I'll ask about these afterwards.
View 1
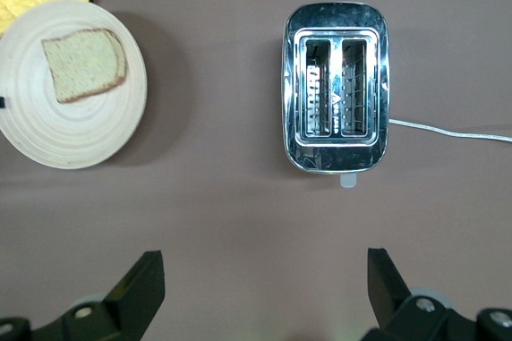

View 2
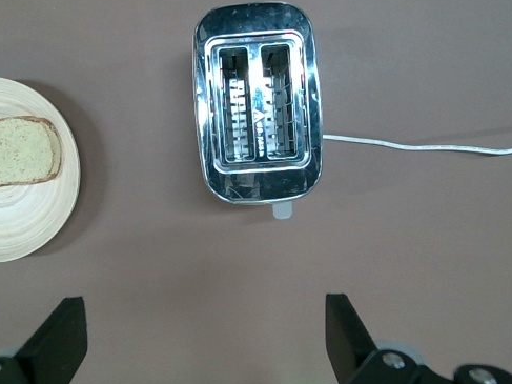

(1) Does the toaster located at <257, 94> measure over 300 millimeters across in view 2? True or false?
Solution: false
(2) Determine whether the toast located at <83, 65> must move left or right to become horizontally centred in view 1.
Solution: right
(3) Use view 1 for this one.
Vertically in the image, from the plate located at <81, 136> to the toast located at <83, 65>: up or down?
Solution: up
